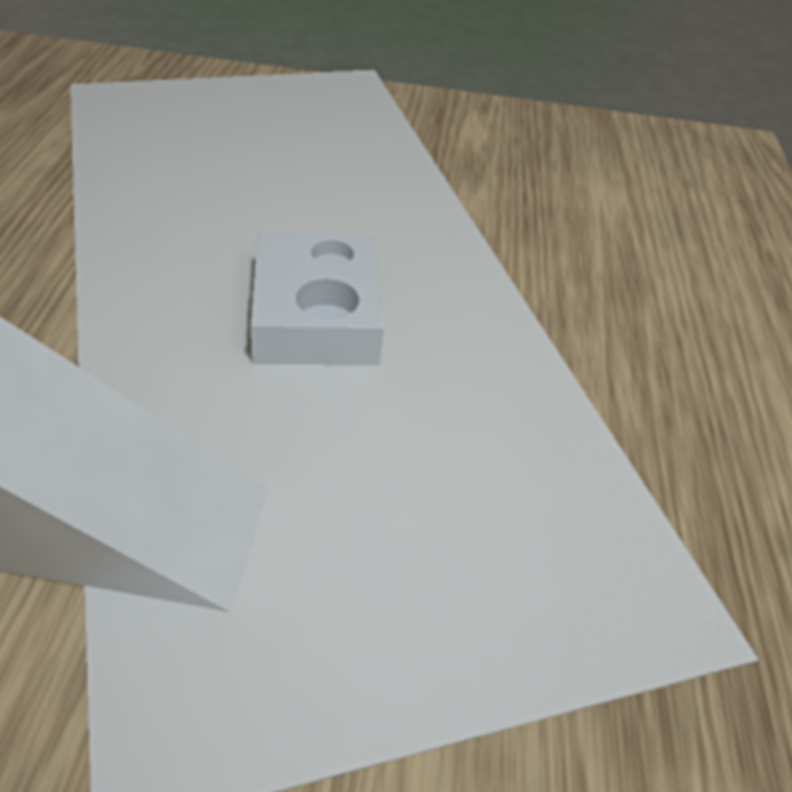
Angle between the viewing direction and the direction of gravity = 44 deg
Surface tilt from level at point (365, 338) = 90 deg
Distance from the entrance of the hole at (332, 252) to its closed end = 1cm
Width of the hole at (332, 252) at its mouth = 2cm
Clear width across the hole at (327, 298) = 3cm
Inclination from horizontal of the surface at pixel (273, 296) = 0 deg
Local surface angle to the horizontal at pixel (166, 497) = 38 deg
